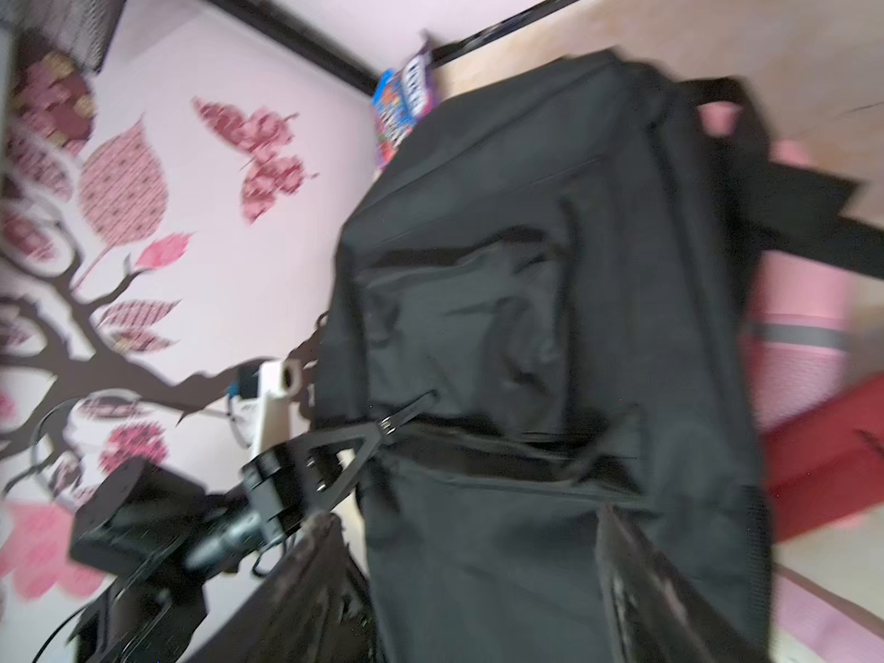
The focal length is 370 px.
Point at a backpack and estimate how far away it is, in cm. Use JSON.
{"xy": [559, 231], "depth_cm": 22.2}
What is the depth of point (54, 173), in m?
0.461
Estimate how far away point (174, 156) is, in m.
0.532
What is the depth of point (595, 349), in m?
0.206
